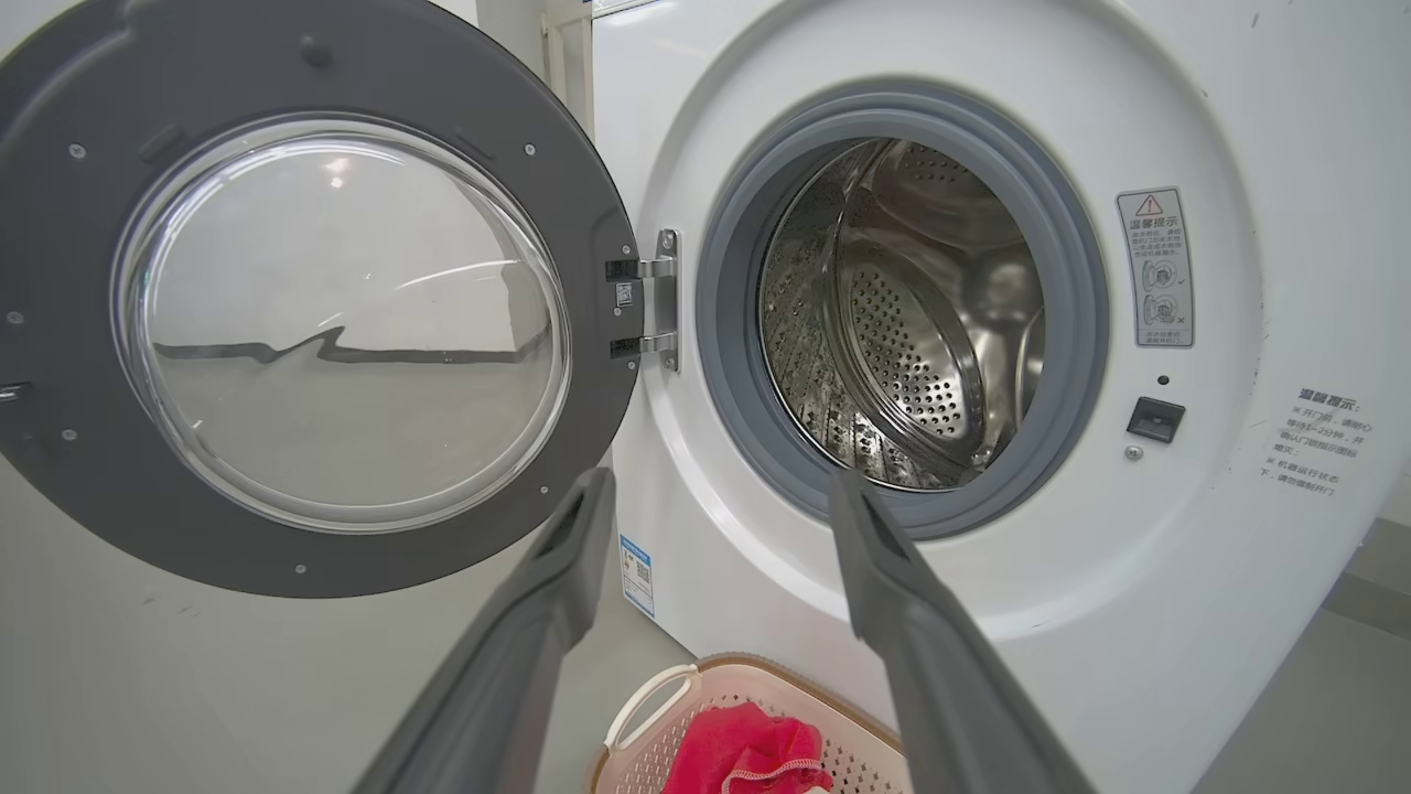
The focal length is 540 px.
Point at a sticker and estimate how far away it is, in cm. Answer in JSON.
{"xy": [1153, 222], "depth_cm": 26.8}
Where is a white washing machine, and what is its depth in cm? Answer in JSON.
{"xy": [355, 307], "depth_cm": 36.9}
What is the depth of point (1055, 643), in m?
0.339
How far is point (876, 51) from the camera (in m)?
0.339
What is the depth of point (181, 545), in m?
0.371
